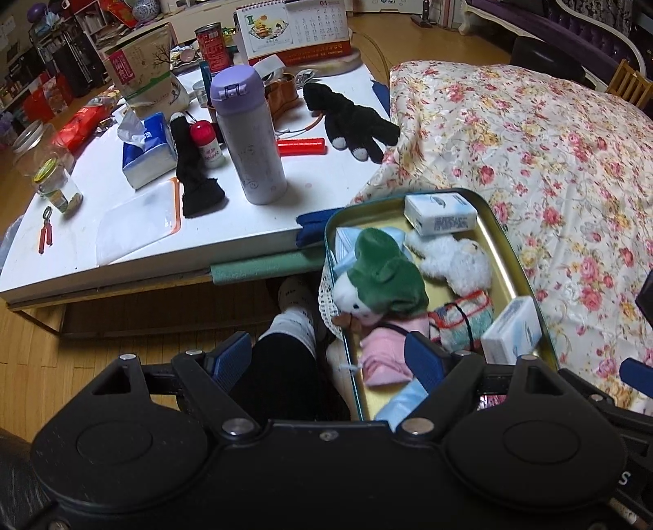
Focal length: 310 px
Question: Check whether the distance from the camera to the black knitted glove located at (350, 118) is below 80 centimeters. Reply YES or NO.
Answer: YES

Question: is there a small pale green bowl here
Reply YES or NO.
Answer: NO

